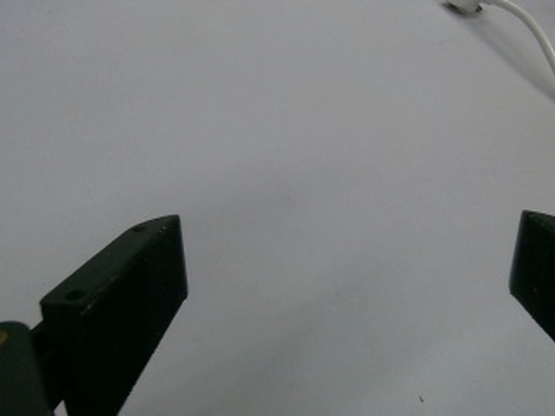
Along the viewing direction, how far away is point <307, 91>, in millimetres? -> 250 mm
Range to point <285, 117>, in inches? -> 9.1 in
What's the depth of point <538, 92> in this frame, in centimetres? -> 26.6 cm
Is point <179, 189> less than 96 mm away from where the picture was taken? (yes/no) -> no
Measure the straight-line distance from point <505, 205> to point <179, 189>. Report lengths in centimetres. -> 17.2 cm
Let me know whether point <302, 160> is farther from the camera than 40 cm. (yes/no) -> no
